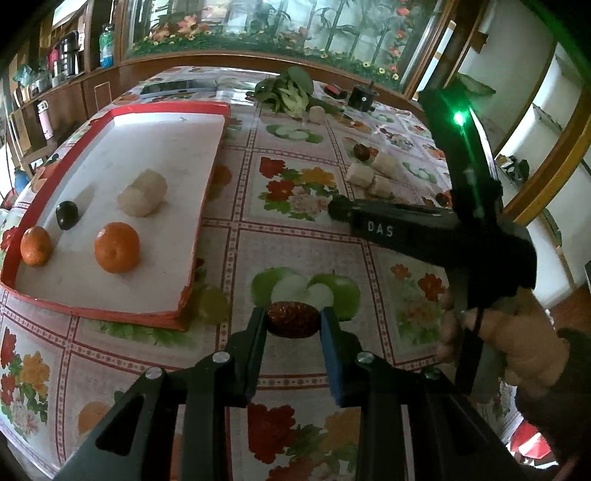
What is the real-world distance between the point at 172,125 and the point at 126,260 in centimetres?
23.0

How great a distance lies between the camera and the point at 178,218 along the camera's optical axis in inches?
6.76

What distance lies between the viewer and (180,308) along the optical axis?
0.355ft

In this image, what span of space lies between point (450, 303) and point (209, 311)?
6.16 inches

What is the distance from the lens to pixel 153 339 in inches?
4.71

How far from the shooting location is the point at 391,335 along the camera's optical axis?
16.3 cm

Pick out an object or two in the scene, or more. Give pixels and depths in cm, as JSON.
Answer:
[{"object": "desk", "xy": [295, 236], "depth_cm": 19.4}, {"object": "dark red fruit", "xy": [293, 320], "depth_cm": 11.0}, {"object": "red tray", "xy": [192, 259], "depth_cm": 12.6}]

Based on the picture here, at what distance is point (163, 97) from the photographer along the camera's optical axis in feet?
1.006

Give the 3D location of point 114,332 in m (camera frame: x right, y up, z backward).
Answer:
(-0.120, -0.052, -0.112)

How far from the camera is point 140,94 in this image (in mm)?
285

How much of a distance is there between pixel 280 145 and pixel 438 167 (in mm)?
355

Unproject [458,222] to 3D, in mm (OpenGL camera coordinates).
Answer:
(83, 16, -90)

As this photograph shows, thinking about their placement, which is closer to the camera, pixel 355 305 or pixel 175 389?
pixel 175 389

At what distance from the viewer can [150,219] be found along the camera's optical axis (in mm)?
163

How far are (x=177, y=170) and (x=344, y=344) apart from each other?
0.220 m

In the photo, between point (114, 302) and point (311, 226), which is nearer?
point (114, 302)

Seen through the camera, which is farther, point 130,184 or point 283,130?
point 283,130

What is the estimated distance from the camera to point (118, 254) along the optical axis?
116mm
